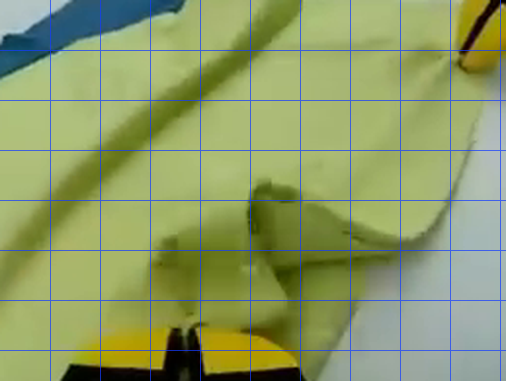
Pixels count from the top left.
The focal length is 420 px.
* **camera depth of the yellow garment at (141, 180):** 0.194 metres
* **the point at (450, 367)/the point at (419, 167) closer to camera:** The point at (450, 367)
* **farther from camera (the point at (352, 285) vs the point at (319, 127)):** The point at (319, 127)
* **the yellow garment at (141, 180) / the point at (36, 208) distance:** 0.054 metres
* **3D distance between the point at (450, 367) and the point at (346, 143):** 0.115 metres
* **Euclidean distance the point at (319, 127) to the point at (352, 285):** 0.084 metres
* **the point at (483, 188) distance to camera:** 0.183 metres
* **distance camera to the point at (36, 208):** 0.181 metres
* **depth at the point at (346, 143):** 0.199 metres
